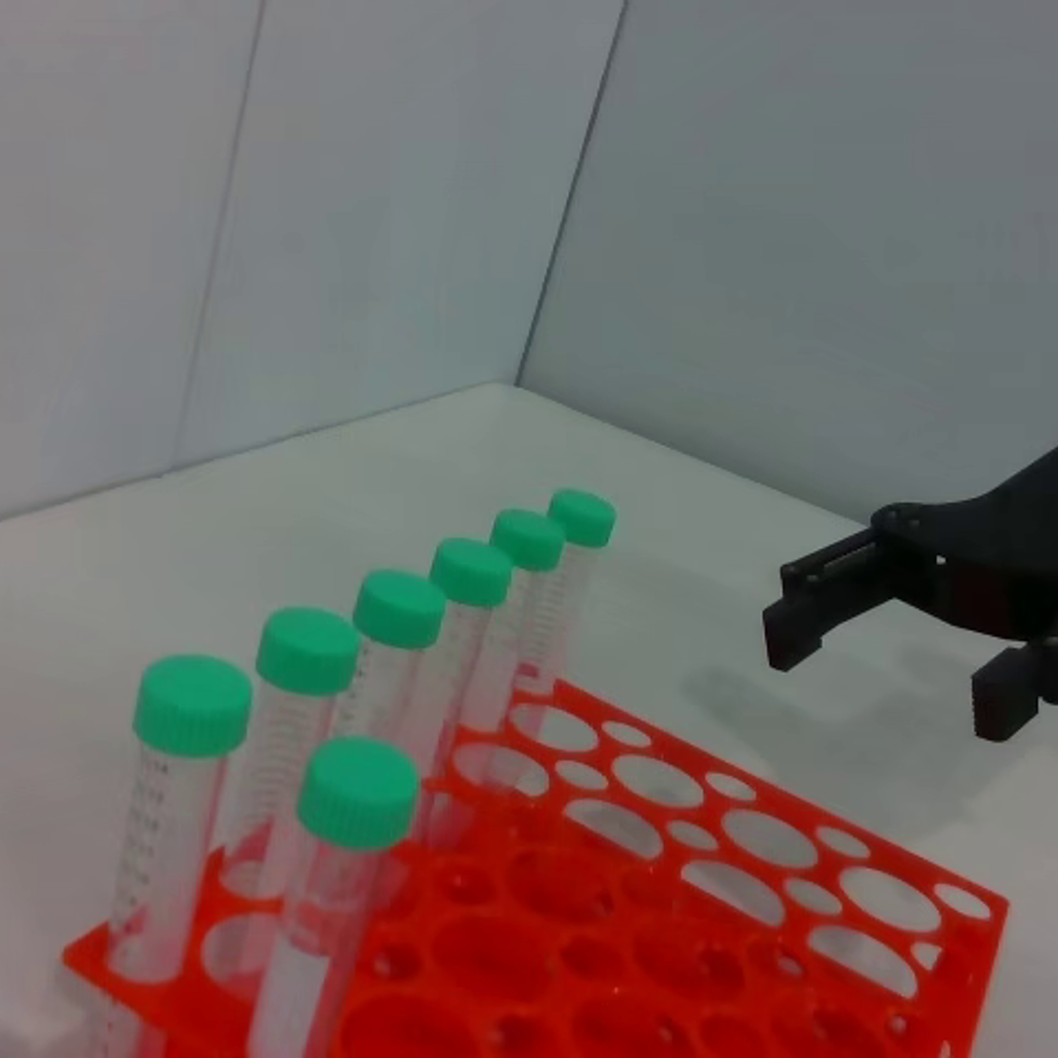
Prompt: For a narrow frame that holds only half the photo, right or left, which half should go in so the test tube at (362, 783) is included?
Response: left

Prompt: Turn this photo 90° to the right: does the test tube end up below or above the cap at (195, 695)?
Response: below

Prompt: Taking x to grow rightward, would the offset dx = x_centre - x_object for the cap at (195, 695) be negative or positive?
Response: positive

